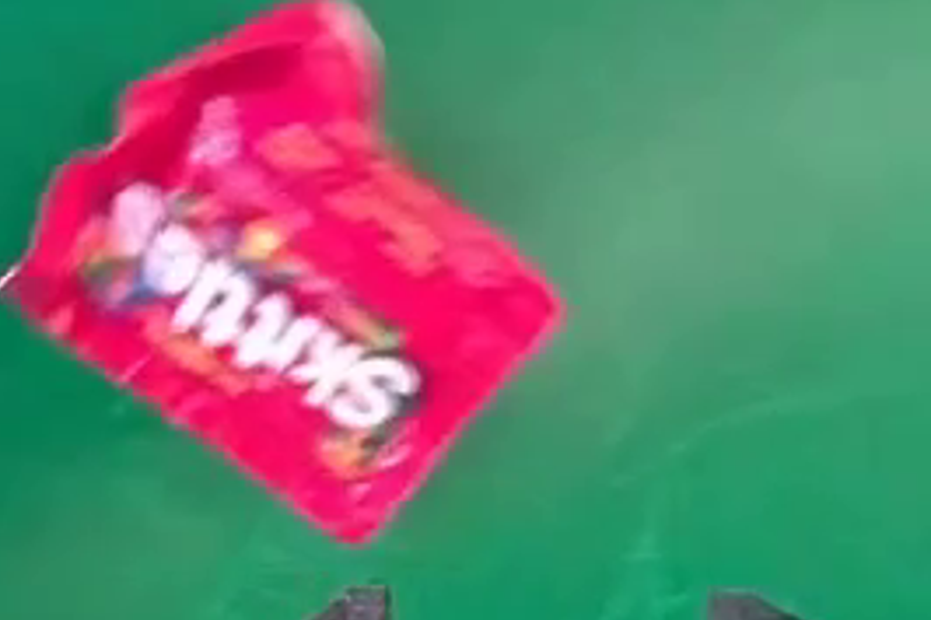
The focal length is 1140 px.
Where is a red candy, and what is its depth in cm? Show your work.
Pixel: (274, 267)
Endpoints: (119, 100), (476, 410)
Apparent size = √((476 − 119)² + (410 − 100)²) = 473 px
Actual size ≈ 7.8 cm
Distance from the camera = focal length × actual size ÷ apparent size = 1140 × 7.8 ÷ 473 = 18.8 cm
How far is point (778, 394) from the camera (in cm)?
23.0
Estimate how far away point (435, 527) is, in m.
0.22
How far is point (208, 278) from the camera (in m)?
0.18
